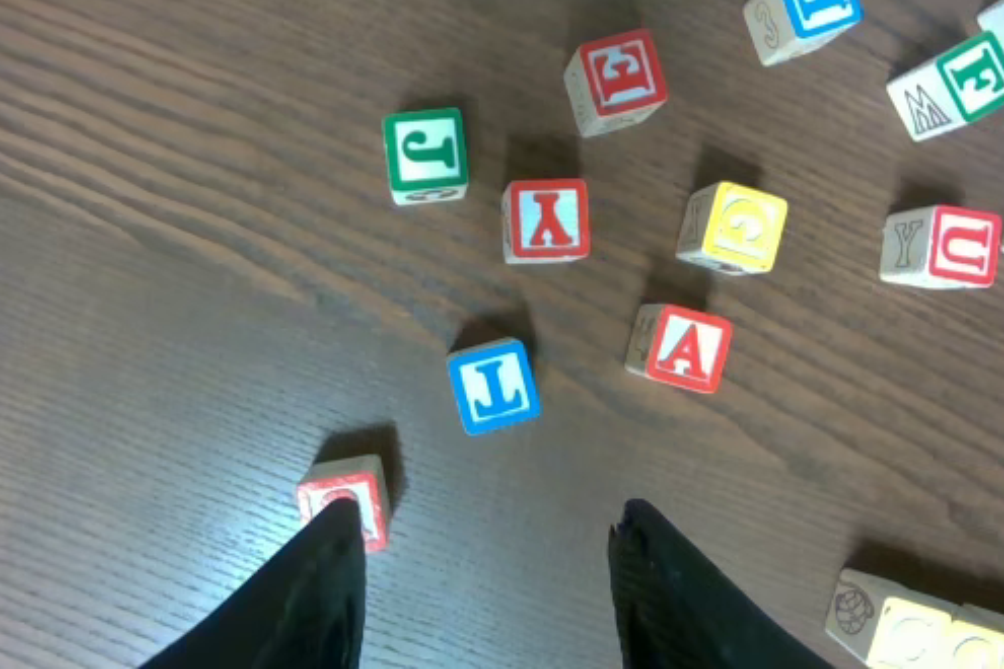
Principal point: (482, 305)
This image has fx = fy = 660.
Estimate the offset from the camera to the turtle drawing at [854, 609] in inches, expressed along x forward, y left, z up.
=> (11.0, -6.2, -5.1)
